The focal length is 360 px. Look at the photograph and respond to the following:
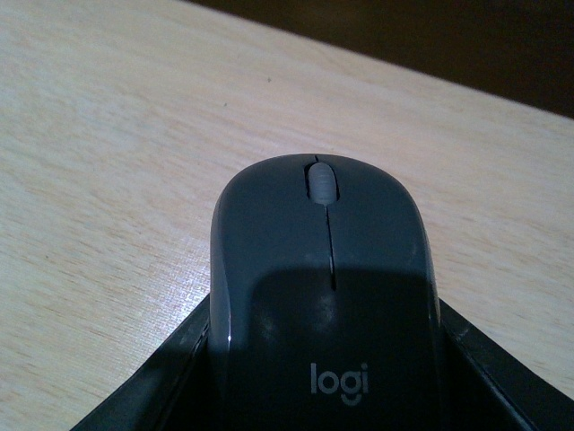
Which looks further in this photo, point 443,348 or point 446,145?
point 446,145

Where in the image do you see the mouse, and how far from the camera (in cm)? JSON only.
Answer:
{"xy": [322, 297], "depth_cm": 7.6}

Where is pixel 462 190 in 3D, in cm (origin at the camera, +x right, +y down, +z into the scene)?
(6.3, -1.0, 12.8)

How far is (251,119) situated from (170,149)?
0.106 feet

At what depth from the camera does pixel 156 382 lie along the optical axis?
0.065 metres

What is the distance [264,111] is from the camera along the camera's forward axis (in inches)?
5.46

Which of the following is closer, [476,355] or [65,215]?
[476,355]

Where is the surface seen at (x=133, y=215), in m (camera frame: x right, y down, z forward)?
(-0.051, -0.001, 0.119)

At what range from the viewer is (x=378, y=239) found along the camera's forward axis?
0.085 meters

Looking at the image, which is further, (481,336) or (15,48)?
(15,48)

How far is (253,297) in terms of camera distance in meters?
0.075

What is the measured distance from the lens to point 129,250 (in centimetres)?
11.4

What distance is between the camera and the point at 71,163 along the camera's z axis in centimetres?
12.5

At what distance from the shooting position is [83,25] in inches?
5.96

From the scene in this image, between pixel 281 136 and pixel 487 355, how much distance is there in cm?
9.7

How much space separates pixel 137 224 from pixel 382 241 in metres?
0.079

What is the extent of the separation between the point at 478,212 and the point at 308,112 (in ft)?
0.238

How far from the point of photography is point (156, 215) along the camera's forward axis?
4.69 inches
